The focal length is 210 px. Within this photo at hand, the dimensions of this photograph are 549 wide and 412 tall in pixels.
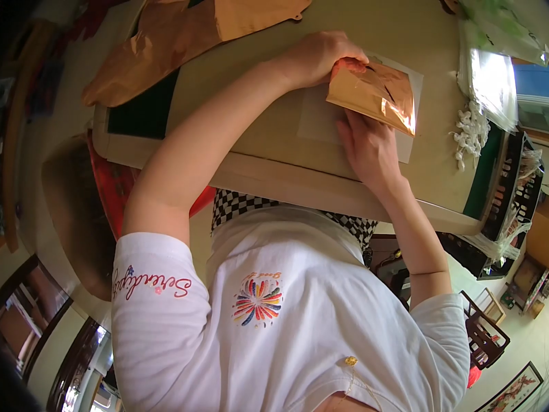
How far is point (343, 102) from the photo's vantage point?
0.214 meters

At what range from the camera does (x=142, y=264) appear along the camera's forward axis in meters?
0.149

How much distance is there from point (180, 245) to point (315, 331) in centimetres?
16.7

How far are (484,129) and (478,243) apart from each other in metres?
0.319

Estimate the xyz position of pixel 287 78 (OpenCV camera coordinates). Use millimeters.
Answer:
(12, -144, 208)

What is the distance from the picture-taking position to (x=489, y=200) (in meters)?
0.327

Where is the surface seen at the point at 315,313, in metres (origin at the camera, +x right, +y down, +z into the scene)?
(0.044, 0.123, 0.216)

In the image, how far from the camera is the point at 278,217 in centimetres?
41.3

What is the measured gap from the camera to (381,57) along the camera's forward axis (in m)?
0.240

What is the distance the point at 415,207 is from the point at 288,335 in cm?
24.6

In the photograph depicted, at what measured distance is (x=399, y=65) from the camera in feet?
0.793

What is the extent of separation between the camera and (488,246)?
33.6 centimetres

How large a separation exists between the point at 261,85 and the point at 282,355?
27.0 cm

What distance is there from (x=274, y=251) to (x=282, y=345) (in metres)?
0.136

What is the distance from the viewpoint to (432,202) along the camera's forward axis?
326 millimetres

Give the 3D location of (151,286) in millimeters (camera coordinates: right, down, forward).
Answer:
(-103, 65, 143)

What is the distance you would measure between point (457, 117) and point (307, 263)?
39.4 cm

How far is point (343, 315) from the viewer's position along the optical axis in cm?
21.5
